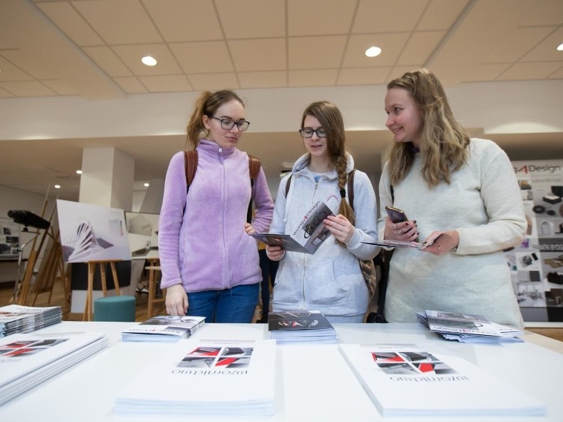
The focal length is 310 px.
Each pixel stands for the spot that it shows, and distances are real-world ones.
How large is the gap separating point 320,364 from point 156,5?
331 cm

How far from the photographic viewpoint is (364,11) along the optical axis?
2.94 meters

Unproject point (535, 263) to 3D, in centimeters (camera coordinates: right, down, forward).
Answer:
(345, 71, 430)

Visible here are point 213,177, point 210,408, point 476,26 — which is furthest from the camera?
point 476,26

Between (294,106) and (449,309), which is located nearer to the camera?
(449,309)

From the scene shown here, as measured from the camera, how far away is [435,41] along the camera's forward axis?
338cm

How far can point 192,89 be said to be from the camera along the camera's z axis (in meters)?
4.32

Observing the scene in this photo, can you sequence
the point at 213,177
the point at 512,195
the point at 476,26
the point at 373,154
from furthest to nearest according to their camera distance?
the point at 373,154
the point at 476,26
the point at 213,177
the point at 512,195

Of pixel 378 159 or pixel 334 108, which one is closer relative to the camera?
pixel 334 108

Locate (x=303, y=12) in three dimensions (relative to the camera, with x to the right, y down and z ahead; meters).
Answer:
(0.20, -1.89, 2.93)

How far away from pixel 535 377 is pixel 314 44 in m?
3.53

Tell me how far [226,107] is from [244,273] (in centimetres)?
73

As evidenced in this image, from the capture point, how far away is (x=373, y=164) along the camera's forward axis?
6241mm

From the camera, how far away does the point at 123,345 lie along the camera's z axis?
807 millimetres

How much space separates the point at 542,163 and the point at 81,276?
278 inches

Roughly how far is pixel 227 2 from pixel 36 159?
5003 millimetres

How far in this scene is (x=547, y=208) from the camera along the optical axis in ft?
14.5

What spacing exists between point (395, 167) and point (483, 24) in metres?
2.78

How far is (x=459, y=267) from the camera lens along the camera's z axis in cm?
107

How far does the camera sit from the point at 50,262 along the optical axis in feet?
16.2

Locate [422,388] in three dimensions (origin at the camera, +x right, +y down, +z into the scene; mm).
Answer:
(240, 304, 536)

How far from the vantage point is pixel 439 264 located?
1100 millimetres

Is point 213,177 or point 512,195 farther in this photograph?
point 213,177
